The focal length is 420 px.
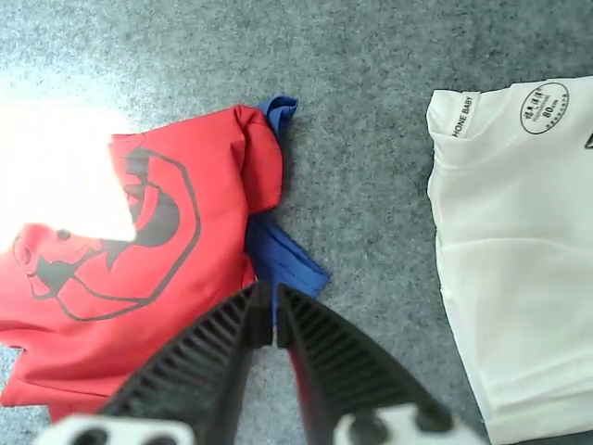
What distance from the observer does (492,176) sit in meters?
0.251

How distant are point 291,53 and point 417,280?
0.185 meters

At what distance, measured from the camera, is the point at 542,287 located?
10.02 inches

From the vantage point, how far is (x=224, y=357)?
0.096 m

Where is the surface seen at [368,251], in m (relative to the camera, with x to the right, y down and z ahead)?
(0.050, 0.019, 0.286)

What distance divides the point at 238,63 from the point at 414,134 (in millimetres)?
141

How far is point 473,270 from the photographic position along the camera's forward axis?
10.03 inches

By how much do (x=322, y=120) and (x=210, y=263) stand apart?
0.129 meters

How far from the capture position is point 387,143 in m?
0.289

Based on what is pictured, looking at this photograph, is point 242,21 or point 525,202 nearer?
point 525,202

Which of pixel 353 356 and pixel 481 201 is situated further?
pixel 481 201

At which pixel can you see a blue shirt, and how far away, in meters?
(283, 260), 0.290 meters

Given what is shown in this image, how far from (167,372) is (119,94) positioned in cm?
30.0

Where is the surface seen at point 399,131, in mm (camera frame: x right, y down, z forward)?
(72, -63, 288)

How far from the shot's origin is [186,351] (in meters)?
0.098

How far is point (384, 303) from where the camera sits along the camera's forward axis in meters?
0.281

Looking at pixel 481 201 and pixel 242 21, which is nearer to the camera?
pixel 481 201

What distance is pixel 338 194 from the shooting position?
29.3 cm
